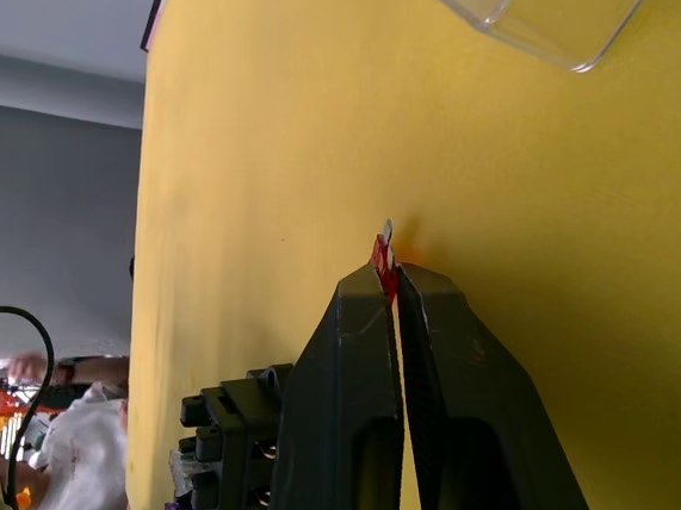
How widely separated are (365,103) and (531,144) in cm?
5.9

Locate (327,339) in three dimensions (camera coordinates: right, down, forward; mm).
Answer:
(-2, 13, 72)

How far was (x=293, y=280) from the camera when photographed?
0.166 m

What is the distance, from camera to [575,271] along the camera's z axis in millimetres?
73

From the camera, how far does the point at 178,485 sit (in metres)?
0.155

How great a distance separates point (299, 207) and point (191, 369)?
7.21 inches

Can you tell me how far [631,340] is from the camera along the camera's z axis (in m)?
0.066

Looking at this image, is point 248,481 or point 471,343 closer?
point 471,343

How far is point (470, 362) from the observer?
0.225 feet

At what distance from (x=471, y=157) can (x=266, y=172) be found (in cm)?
11.5

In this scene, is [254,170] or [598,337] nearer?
[598,337]

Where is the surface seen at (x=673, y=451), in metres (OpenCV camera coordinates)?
(0.045, 0.027, 0.063)

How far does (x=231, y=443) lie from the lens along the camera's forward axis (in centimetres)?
13.5

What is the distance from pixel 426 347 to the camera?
72 millimetres

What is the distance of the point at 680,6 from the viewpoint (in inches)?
2.38

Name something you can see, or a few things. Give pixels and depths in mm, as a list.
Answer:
- red fuse (383,252): 107 mm

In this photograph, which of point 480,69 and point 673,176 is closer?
point 673,176
